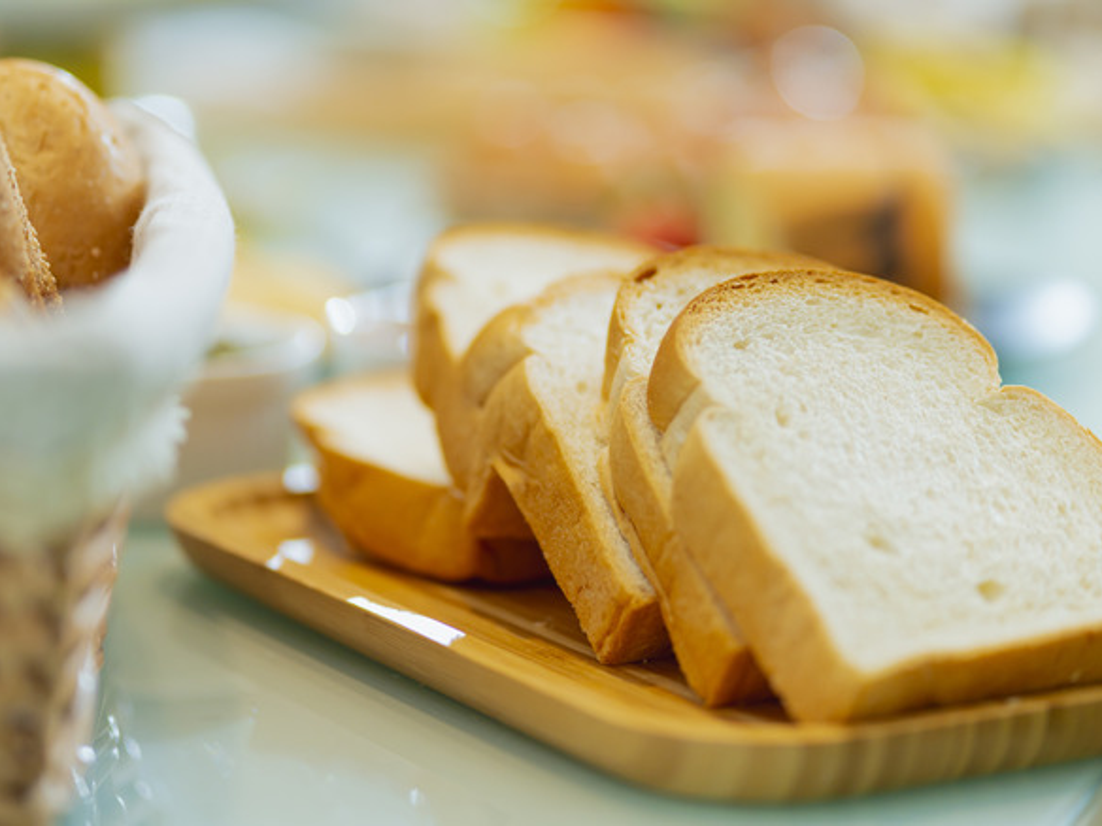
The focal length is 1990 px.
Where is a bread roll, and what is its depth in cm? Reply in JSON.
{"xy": [66, 166], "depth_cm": 43.2}
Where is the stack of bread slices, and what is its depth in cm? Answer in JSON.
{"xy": [761, 481], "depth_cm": 40.4}
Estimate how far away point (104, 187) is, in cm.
43.0
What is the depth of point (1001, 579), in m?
0.40
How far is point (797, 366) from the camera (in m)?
0.43
